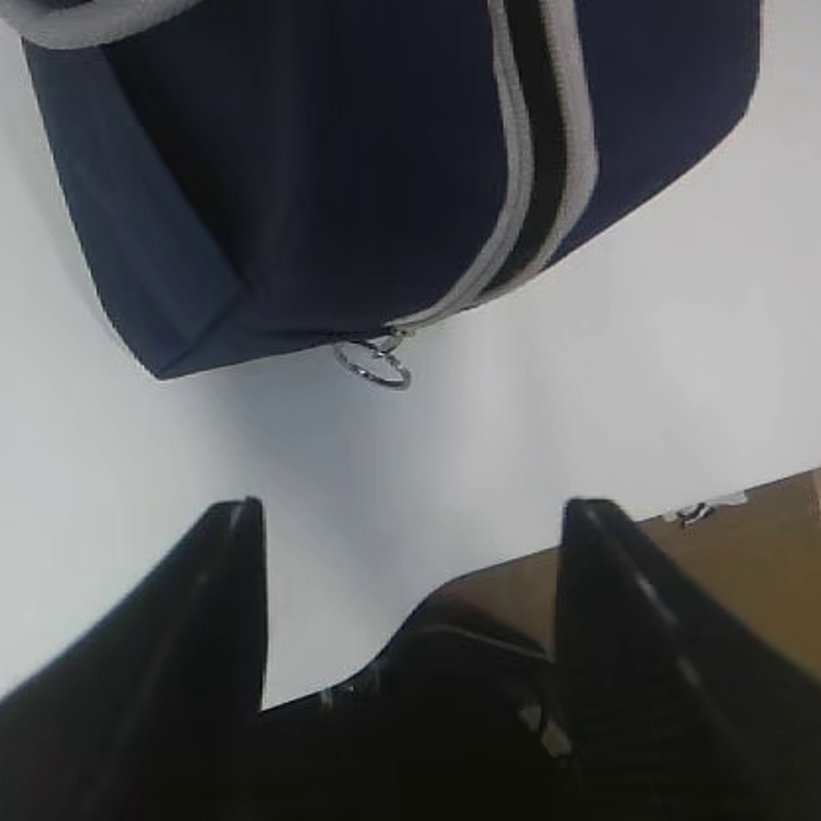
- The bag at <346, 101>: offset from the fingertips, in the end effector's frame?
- left 0.6 inches; up 1.7 inches; forward 4.4 inches
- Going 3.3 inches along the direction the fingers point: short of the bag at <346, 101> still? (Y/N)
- Y
